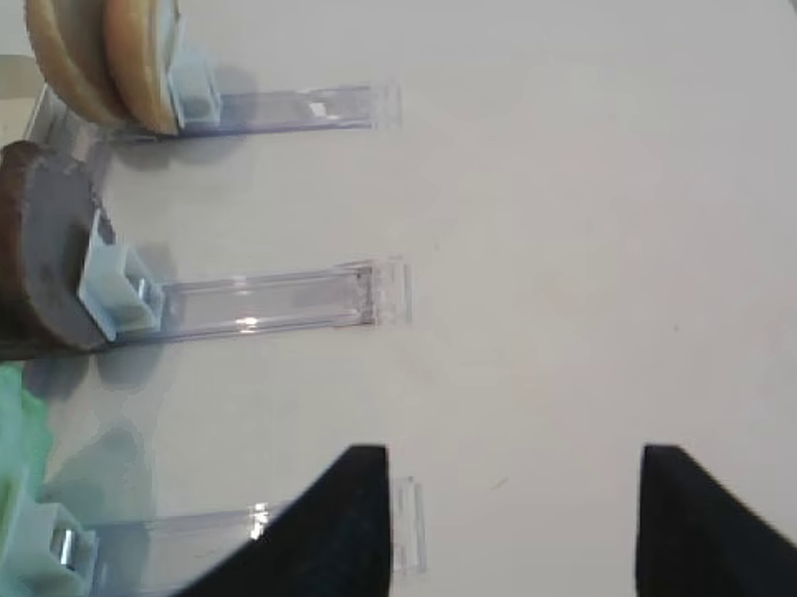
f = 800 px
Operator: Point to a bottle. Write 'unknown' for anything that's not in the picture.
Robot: unknown
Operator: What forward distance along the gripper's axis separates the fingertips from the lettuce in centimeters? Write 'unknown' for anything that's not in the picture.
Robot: Approximately 15.2cm
